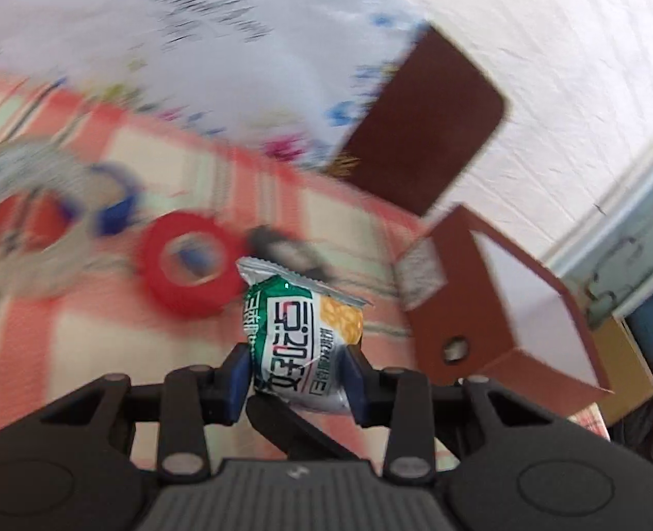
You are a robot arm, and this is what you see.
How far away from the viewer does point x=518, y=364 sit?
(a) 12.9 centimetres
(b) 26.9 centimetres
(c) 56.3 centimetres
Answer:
(b)
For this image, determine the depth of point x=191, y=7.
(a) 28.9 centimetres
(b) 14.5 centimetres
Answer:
(a)
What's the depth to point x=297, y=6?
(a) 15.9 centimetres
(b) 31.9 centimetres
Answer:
(b)
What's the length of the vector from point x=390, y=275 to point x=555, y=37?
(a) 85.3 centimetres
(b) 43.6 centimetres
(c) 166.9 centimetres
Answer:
(b)
